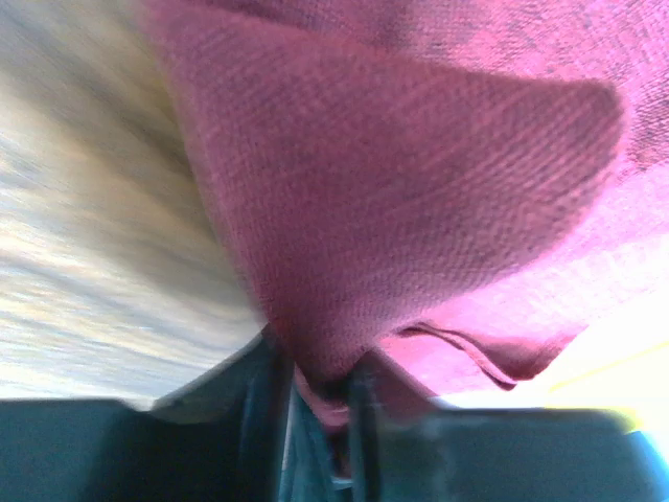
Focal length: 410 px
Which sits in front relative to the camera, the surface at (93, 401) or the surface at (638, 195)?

the surface at (93, 401)

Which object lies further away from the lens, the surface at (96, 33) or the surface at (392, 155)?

the surface at (392, 155)

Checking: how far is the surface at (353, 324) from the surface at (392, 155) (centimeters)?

4.9 centimetres

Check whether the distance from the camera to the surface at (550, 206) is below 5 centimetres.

no

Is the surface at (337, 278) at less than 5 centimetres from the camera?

no

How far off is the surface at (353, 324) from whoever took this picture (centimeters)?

11.2 centimetres

